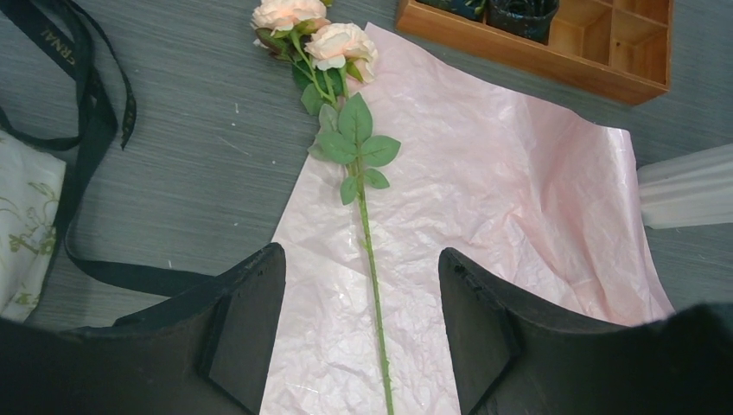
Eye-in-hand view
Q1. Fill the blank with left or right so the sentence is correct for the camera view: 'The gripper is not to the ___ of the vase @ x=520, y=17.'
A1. right

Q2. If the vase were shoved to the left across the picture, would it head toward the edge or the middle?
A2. the middle

